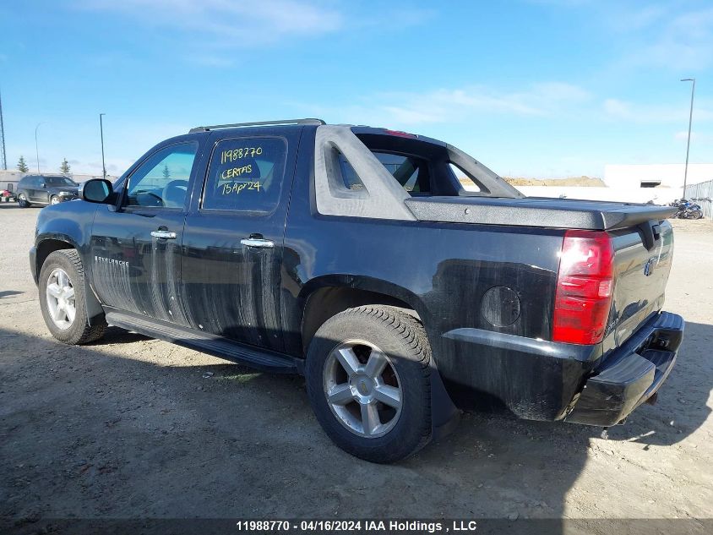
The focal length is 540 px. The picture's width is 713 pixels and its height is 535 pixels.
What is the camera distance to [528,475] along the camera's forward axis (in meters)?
2.94

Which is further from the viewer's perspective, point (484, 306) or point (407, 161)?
point (407, 161)

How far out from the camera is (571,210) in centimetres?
237

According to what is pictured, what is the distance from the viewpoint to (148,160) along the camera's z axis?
4361 millimetres

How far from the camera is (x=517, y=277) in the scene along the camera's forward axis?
7.91 feet

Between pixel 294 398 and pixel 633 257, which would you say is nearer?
pixel 633 257

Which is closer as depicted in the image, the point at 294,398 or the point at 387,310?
the point at 387,310

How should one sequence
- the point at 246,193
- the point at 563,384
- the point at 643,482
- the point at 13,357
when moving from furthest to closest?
the point at 13,357, the point at 246,193, the point at 643,482, the point at 563,384

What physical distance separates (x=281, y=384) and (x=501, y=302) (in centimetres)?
223

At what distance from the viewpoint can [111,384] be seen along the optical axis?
13.3ft

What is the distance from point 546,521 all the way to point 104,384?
10.4 feet

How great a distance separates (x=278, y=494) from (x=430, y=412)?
2.81 ft

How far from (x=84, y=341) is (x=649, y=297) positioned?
4.52 meters

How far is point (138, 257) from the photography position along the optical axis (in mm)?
4083

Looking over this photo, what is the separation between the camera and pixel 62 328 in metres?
4.97

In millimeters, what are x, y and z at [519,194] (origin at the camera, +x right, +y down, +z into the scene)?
(1333, -593, 4436)

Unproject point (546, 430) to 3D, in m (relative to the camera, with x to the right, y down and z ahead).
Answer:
(1.22, 1.05, 3.49)

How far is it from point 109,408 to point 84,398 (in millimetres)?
282

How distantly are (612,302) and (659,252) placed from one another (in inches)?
34.3

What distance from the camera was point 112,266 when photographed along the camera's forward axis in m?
4.33

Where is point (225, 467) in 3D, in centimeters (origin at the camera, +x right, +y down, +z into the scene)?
(-71, 108, 293)

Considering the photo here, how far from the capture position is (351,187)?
3.29 metres

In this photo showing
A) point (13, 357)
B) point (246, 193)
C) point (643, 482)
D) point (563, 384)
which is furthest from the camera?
point (13, 357)
